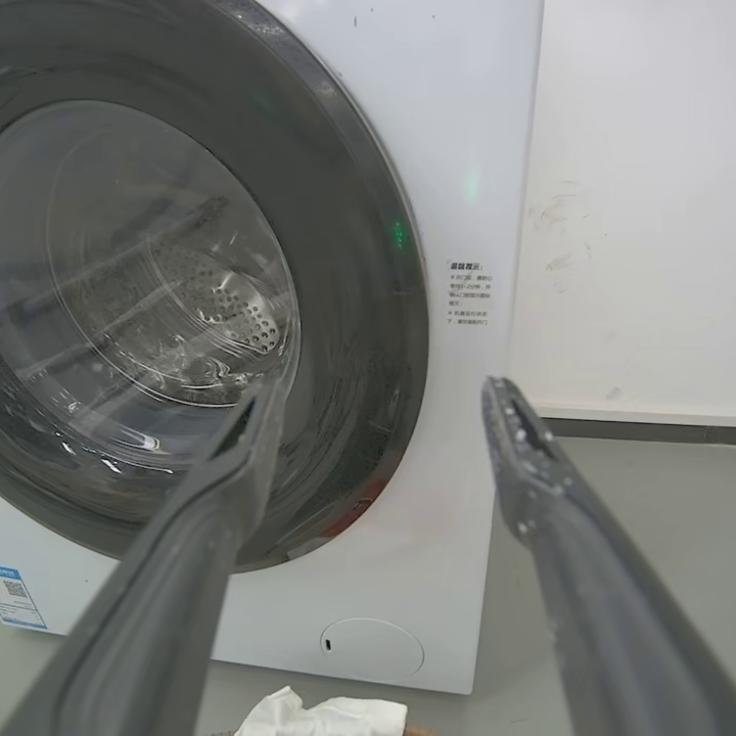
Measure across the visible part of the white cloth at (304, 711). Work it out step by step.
Actual size ~ 13.4 cm
Edges: (250, 711), (406, 711)
Size in pixels = 406 - 250 = 156 px
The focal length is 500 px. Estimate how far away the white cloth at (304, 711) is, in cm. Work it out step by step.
Distance = focal length * actual size / size in pixels = 500 * 13.4 / 156 = 42.9 cm
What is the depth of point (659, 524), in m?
0.82
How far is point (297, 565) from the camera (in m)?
0.51
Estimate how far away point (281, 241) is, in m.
0.34
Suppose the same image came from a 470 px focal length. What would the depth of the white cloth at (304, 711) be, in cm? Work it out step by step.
Distance = focal length * actual size / size in pixels = 470 * 13.4 / 156 = 40.4 cm
